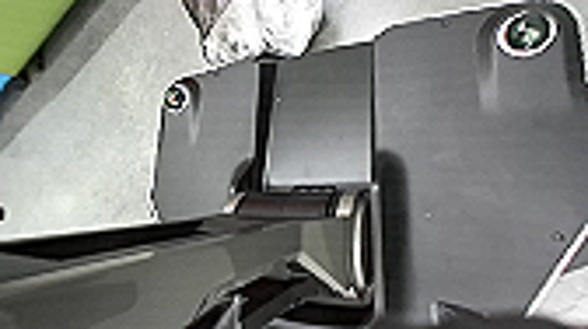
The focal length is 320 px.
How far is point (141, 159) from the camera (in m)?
1.042
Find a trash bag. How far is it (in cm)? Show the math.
Position in the image: (246, 26)
Edge pixels: (201, 33), (313, 33)
Apparent size = 313 - 201 = 112 px
Real size ≈ 24.6 cm
Distance = focal length · real size / apparent size = 320 · 24.6 / 112 = 70.3 cm
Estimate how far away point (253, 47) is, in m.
0.687
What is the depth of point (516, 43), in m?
0.363
